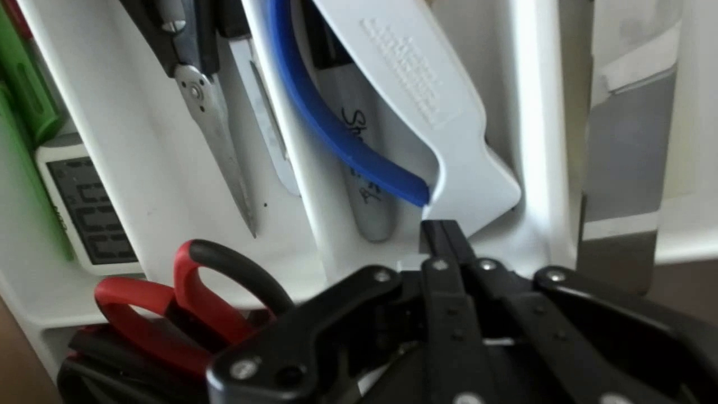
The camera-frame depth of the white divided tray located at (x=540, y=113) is one hundred forty-five millimetres.
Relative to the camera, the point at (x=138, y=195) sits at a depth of one hundred ninety-eight millimetres.
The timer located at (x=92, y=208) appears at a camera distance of two hundred twenty-nine millimetres.
